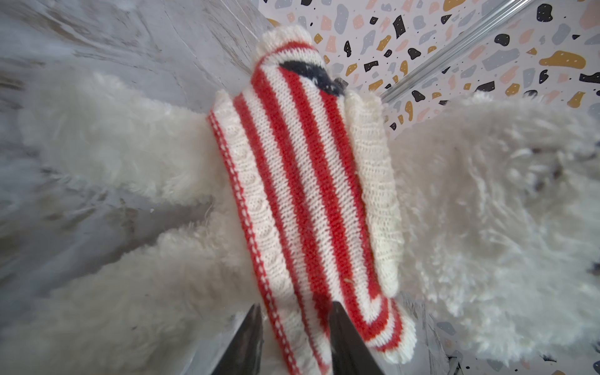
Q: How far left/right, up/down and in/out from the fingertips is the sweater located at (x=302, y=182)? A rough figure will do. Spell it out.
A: Right: zero centimetres, then up: five centimetres, then forward: three centimetres.
